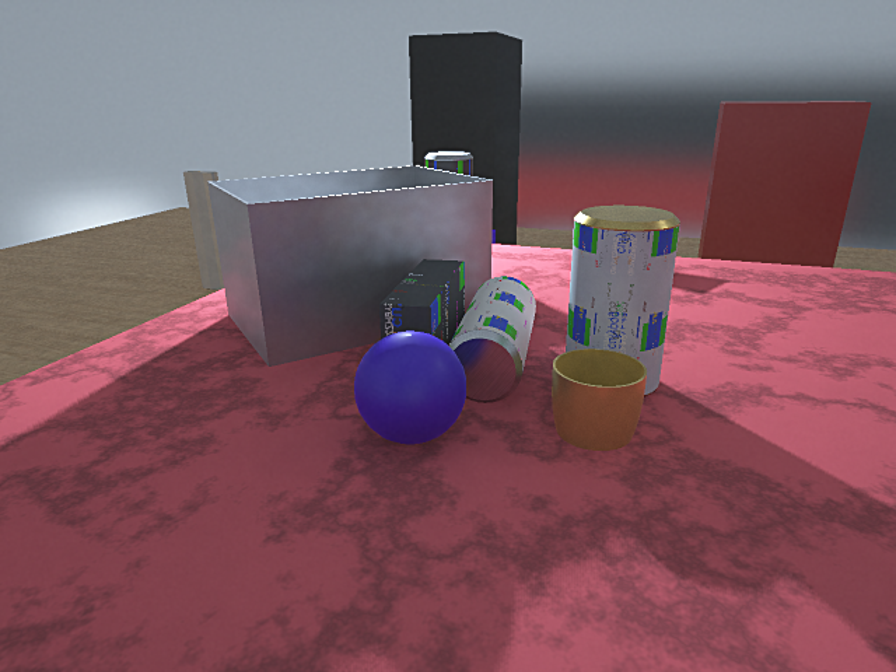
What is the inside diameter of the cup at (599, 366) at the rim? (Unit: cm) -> approximately 5.2 cm
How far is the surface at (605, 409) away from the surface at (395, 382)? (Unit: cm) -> approximately 11.9 cm
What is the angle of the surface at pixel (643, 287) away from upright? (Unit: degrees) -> approximately 0 deg
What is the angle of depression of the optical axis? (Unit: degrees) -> approximately 22 deg
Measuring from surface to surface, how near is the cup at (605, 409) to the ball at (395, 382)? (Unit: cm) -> approximately 5.2 cm
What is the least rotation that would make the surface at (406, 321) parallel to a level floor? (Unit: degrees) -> approximately 90 deg
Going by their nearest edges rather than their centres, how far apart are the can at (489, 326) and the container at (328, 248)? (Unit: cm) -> approximately 2.5 cm
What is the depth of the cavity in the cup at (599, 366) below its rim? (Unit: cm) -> approximately 3.8 cm
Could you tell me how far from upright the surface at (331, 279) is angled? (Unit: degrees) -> approximately 0 deg
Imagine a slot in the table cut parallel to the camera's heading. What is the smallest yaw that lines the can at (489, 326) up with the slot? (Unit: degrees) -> approximately 12 deg
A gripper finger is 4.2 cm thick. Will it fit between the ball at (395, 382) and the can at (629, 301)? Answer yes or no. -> yes
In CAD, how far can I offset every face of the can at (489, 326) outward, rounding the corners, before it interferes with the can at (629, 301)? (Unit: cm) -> approximately 2.7 cm
